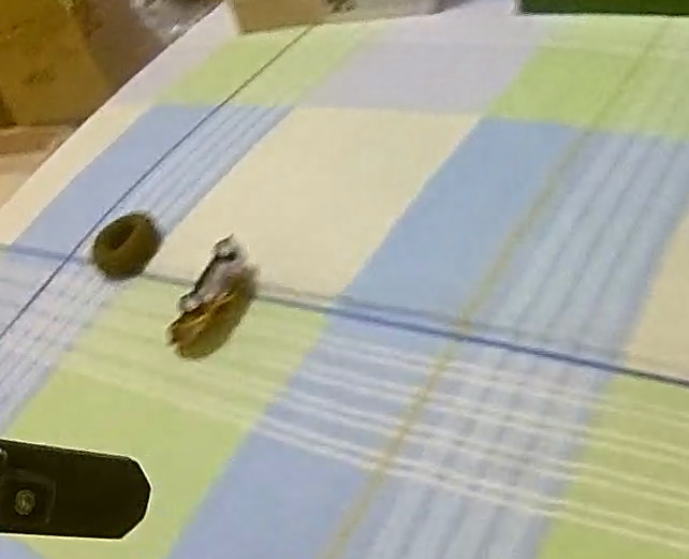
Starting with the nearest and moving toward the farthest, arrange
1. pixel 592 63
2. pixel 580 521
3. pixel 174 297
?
pixel 580 521 < pixel 174 297 < pixel 592 63

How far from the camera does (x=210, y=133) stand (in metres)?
0.589

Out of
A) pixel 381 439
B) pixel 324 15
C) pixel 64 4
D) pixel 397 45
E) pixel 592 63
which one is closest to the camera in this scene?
pixel 381 439

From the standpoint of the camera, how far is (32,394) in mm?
438

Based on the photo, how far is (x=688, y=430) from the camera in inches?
11.65

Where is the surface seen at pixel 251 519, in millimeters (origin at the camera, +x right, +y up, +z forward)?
(-41, -100, 329)

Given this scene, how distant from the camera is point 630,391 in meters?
0.319

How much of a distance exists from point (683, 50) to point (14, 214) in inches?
20.05

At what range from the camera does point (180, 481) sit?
14.03 inches

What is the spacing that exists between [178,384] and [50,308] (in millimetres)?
143

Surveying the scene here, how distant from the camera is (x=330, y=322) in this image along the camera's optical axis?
0.405 meters

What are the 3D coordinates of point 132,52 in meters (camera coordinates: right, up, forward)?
(-0.383, 0.408, 1.364)

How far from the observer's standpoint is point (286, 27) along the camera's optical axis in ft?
2.259

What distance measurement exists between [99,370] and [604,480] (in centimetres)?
27.7

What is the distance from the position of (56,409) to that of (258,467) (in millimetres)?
143

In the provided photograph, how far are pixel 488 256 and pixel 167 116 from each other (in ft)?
1.114

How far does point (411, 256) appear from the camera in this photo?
0.422 meters

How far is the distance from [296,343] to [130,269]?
0.148 meters

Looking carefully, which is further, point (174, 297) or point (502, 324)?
point (174, 297)

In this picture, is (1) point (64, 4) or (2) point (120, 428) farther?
(1) point (64, 4)

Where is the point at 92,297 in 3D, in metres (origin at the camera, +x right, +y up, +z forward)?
(-0.158, -0.007, 0.488)

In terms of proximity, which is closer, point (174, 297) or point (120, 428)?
point (120, 428)

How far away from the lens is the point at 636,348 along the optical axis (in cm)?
33.5
